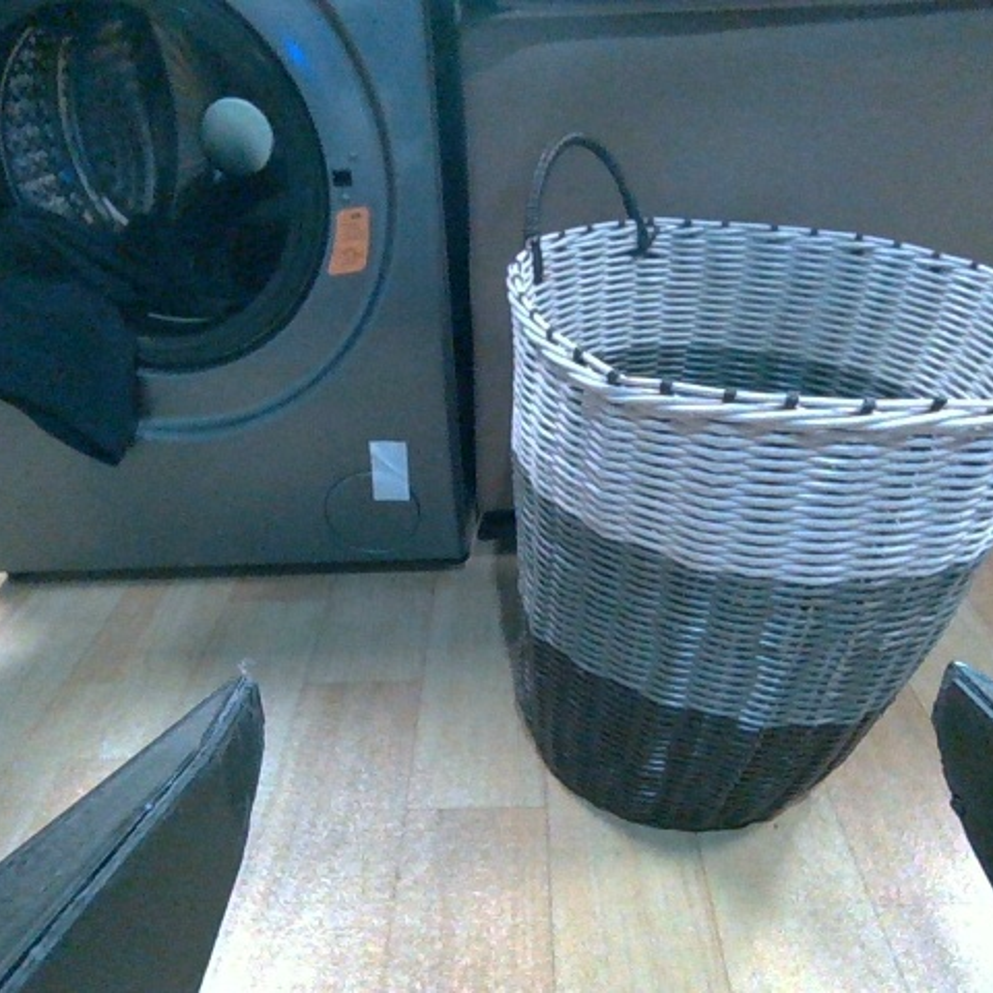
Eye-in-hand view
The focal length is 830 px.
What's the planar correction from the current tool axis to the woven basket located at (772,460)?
149mm to the right, then 154mm down.

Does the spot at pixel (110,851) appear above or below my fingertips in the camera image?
Below.

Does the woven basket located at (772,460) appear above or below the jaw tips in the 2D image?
Above.

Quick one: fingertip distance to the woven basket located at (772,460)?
About 426mm.

